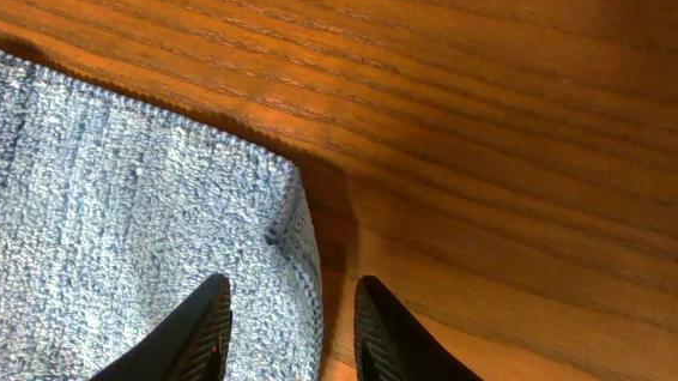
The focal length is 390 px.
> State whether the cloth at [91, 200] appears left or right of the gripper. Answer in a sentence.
Horizontally, the cloth is offset from the gripper to the left.
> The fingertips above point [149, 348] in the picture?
Yes.
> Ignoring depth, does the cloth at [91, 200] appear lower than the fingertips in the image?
No.
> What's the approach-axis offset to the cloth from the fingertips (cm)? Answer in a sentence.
In the gripper's forward direction, the gap from the tips to the cloth measures 3.6 centimeters.
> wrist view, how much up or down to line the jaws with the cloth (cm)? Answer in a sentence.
For the arm to point straight at the cloth, its up/down shift in the gripper's own frame is 0.9 centimeters up.
